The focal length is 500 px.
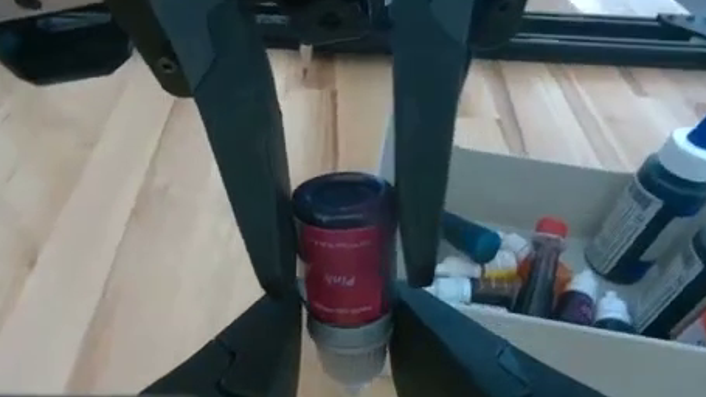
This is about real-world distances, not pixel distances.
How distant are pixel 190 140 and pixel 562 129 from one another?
1.005ft

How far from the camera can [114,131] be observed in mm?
382

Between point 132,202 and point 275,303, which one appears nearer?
point 275,303

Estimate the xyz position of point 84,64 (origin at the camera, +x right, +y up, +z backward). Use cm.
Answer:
(-7.8, 3.9, -13.9)

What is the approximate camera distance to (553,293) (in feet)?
0.96

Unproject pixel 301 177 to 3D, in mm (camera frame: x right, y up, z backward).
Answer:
(-38, 15, -365)

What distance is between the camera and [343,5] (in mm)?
133

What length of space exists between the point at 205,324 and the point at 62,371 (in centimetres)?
7.5

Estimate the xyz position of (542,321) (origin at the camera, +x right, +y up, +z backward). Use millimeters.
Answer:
(71, -47, -197)

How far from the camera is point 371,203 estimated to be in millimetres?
87

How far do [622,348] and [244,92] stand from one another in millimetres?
184

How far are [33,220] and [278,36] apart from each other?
28.4cm

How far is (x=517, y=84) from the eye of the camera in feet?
1.59

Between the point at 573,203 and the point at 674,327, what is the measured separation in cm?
9.1

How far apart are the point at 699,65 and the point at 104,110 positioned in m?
0.57

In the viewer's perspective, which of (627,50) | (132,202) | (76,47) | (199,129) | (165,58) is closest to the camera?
(165,58)

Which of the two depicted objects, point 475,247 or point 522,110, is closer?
point 475,247

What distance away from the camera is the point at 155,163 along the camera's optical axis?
1.182ft

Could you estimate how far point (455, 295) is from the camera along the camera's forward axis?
0.956 feet

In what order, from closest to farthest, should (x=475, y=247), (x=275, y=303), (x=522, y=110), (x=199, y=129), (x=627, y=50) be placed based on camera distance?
(x=275, y=303), (x=475, y=247), (x=199, y=129), (x=522, y=110), (x=627, y=50)

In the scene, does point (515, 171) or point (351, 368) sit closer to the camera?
point (351, 368)

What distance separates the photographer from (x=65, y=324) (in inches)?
10.21

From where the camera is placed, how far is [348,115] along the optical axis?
0.43m
